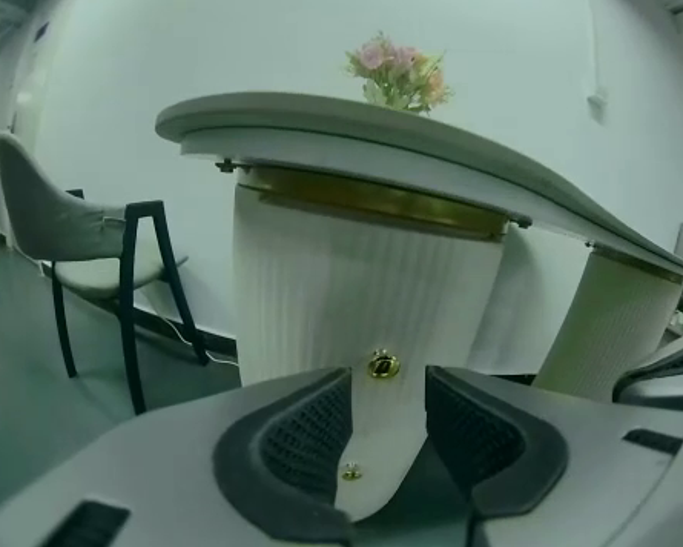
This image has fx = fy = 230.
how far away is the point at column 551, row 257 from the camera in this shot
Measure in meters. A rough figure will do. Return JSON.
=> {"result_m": 0.65}
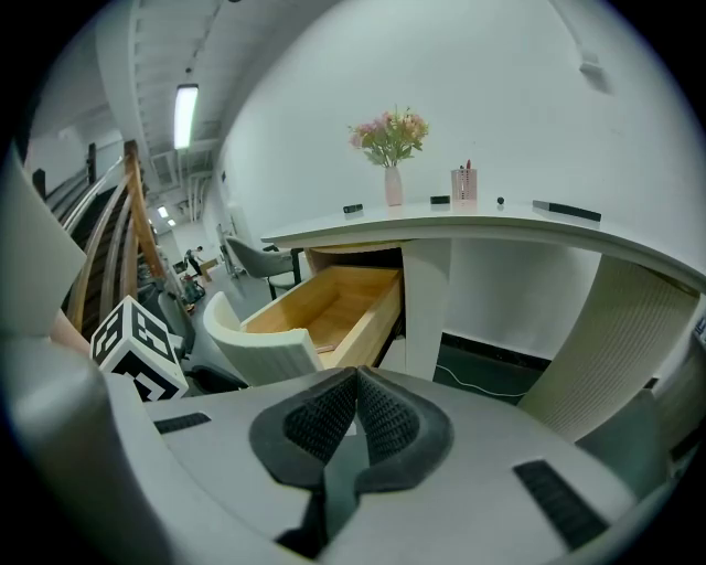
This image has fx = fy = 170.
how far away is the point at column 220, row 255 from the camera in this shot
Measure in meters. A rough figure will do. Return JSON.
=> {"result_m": 3.75}
